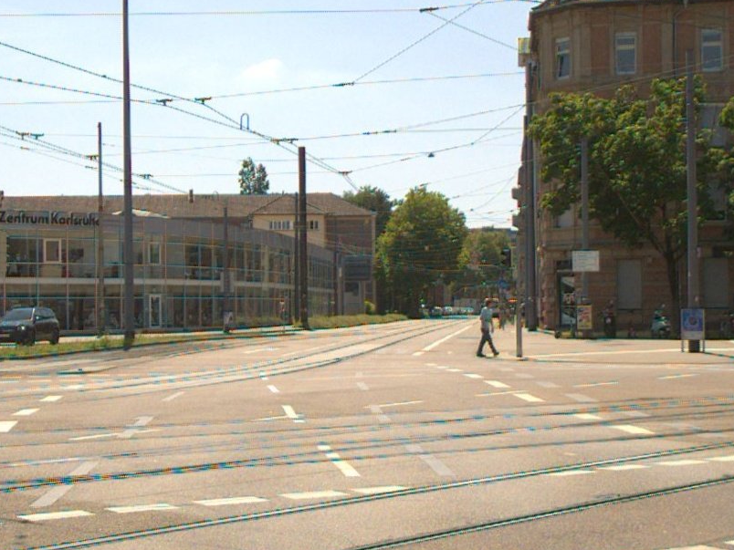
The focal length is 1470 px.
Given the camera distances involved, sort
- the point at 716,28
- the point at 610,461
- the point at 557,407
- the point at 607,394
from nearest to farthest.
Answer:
the point at 610,461 → the point at 557,407 → the point at 607,394 → the point at 716,28

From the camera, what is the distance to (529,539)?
356 inches

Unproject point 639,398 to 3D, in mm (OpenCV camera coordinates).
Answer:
(4107, 1789, 22962)

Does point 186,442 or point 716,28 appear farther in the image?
point 716,28

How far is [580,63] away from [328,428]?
58598 mm

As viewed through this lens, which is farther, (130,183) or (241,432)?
(130,183)

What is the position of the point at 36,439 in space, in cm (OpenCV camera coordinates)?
(-365, 173, 1602)

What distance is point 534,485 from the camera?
11595 millimetres

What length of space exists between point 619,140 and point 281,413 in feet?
146

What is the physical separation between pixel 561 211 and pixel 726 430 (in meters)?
50.1

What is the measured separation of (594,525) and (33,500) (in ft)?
13.4

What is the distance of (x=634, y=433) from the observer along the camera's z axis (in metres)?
16.5

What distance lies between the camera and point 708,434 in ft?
53.8

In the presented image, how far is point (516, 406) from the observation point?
20862mm

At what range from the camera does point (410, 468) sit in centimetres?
1292

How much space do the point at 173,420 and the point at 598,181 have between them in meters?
49.5

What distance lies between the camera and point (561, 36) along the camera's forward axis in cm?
7480

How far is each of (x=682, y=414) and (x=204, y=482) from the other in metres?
9.32

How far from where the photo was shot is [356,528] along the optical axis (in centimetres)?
930

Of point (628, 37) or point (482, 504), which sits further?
point (628, 37)

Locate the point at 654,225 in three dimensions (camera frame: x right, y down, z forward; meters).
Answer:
(13.83, -2.26, 73.41)

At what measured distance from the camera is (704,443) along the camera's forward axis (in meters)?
15.4

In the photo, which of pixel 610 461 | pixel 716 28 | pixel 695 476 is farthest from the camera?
pixel 716 28
